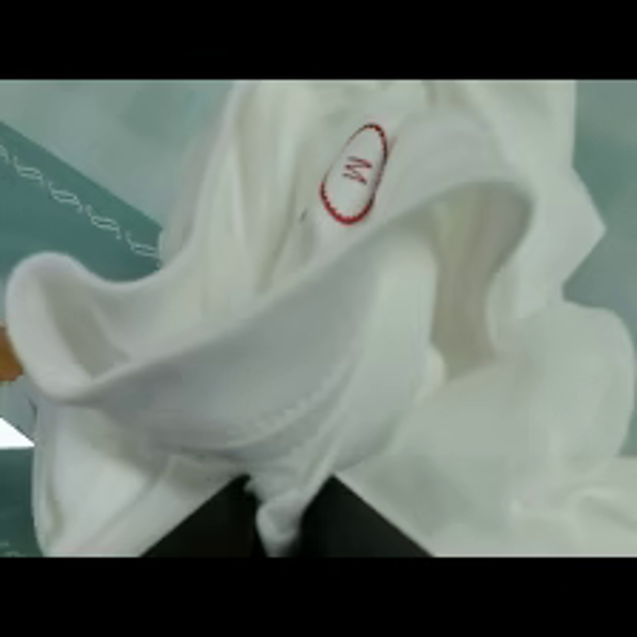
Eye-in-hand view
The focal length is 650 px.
If I drew a straight line from pixel (86,137) to pixel (112,149), how long would it be in cm?

The distance is about 2.1 cm.

What's the range from the camera to pixel (86,137) in cm?

I'd say 42.5 cm.

100 cm — is pixel (55,129) closer than that to the camera? True or false?

True

Give me the range from the camera to pixel (166,166). Report lengths in cm.

I'd say 40.6 cm.

I want to know how far pixel (63,174) is from pixel (55,129). Report lengths in cm.

Roughly 3.1 cm in a straight line.

How distant is pixel (109,126) from pixel (140,240) in cm?

I get 7.7 cm.

Could you estimate how far pixel (109,126) is from the camera in cm?

Roughly 41.9 cm.

Give me the range from the camera to pixel (140,240). Report lengths in cm.

It's 41.4 cm away.

